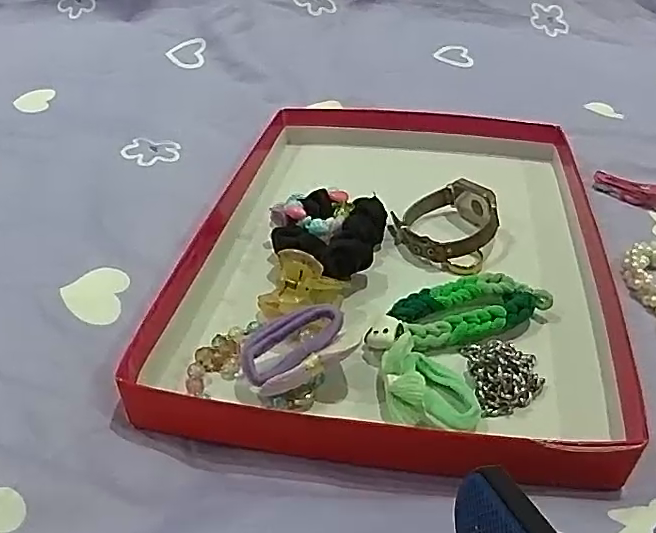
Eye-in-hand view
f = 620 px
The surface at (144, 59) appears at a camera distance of 20.4 inches.
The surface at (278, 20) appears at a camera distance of 21.4 inches.
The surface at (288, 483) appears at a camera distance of 8.8 inches.
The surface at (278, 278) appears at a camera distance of 11.6 inches.
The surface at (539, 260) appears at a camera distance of 13.3 inches.
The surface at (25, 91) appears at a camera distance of 18.8 inches.
